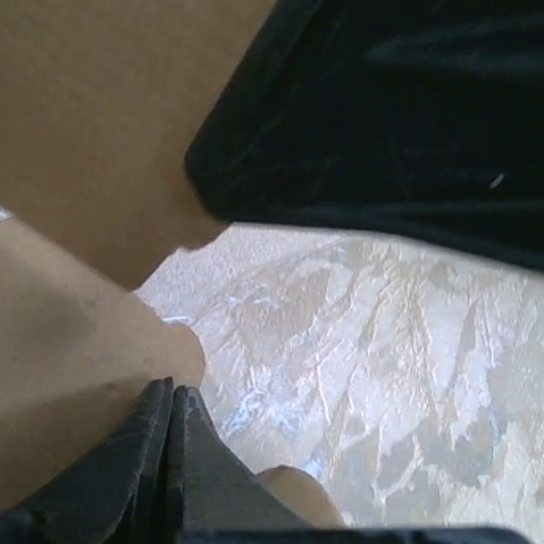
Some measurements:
> Going by the picture, should the box seen at <45, 56> be shifted left or right to make it more off-centre?
left
> To tow the box seen at <45, 56> closer to the centre of the photo, which side of it should the rope be tied to, left or right?
right
